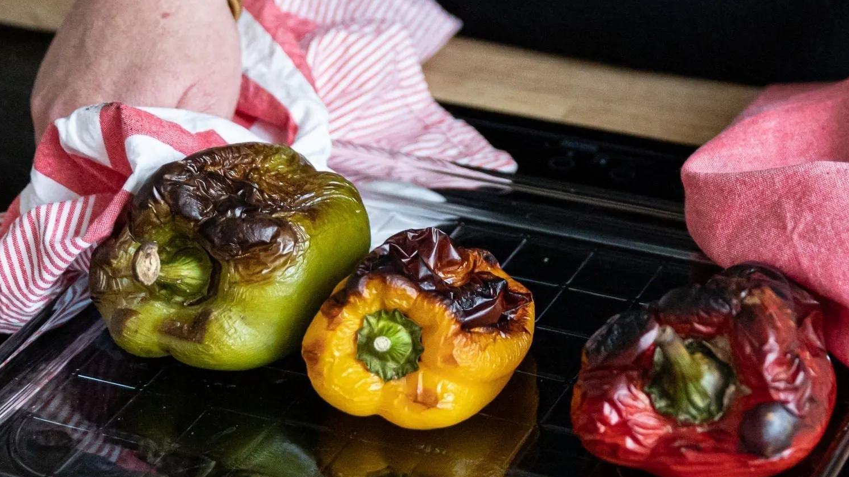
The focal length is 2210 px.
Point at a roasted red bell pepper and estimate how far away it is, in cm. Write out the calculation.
Position in the image: (708, 381)
Opposite edges: (574, 421), (824, 348)
Size in pixels = sqrt((824 - 574)^2 + (421 - 348)^2) = 260 px
Physical size ≈ 8.5 cm
Distance from the camera = focal length * physical size / size in pixels = 2210 * 8.5 / 260 = 72.2 cm
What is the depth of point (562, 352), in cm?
80.9
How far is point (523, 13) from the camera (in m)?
1.096
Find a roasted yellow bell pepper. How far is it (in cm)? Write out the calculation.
Position in the image: (420, 334)
Opposite edges: (310, 371), (530, 296)
Size in pixels = sqrt((530 - 310)^2 + (371 - 296)^2) = 232 px
Physical size ≈ 8.0 cm
Distance from the camera = focal length * physical size / size in pixels = 2210 * 8.0 / 232 = 76.2 cm
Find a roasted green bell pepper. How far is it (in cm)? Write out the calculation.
Position in the image: (226, 257)
Opposite edges: (103, 316), (358, 196)
Size in pixels = sqrt((358 - 103)^2 + (316 - 196)^2) = 282 px
Physical size ≈ 10.2 cm
Distance from the camera = focal length * physical size / size in pixels = 2210 * 10.2 / 282 = 79.9 cm
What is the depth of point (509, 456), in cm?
75.3
